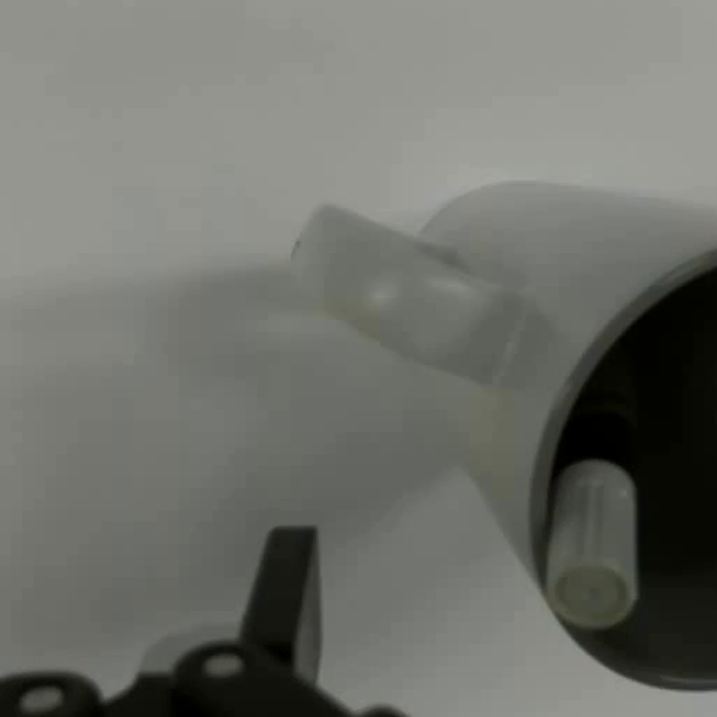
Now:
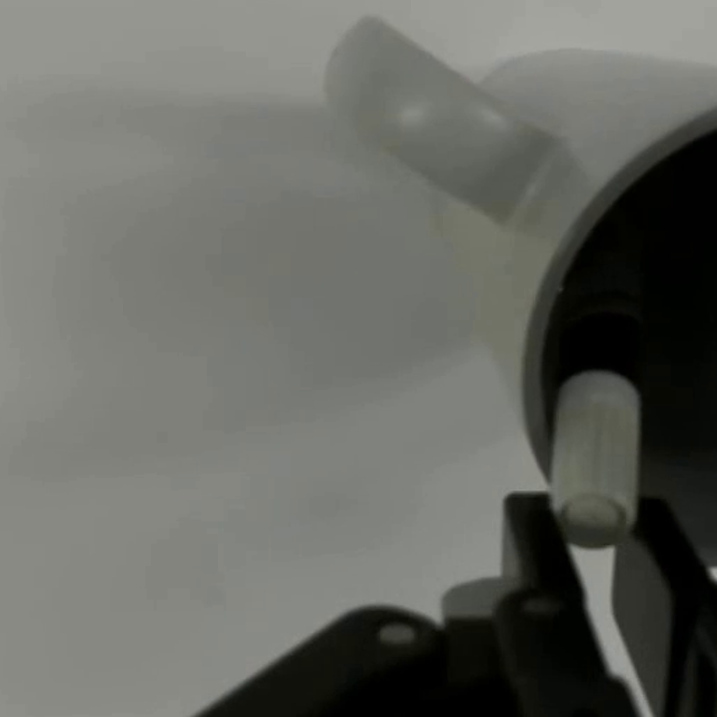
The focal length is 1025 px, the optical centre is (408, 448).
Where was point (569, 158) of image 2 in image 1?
[543, 316]
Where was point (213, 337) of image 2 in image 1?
[200, 505]
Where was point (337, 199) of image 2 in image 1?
[307, 354]
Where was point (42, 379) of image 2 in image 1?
[32, 572]
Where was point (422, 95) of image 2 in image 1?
[391, 275]
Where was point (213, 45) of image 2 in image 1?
[167, 227]
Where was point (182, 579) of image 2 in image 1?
out of view
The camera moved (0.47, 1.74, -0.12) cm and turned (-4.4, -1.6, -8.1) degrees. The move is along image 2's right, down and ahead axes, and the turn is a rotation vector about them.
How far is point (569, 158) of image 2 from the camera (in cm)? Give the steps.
Match in image 1: (543, 316)
Lens distortion: small
Corrected for the turn = (543, 316) rotated by (4.4, 1.6, 8.1) degrees = (597, 257)
Disparity in y = 257 − 158 = 99 px
Pixels from centre = 257 − 448 = -191 px
Depth = (focal length × move down − pixels from centre × move ahead) ÷ disparity = (1025 × 1.74 − (-191) × (-0.12)) ÷ 99 = (1783.5 − 22.92) ÷ 99 = 1760.58 ÷ 99 = 17.8 cm
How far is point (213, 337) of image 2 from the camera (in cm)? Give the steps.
Match in image 1: (200, 505)
Lens distortion: small
Corrected for the turn = (200, 505) rotated by (4.4, 1.6, 8.1) degrees = (229, 399)
Disparity in y = 399 − 337 = 62 px
Pixels from centre = 399 − 448 = -49 px
Depth = (focal length × move down − pixels from centre × move ahead) ÷ disparity = (1025 × 1.74 − (-49) × (-0.12)) ÷ 62 = (1783.5 − 5.88) ÷ 62 = 1777.62 ÷ 62 = 28.7 cm
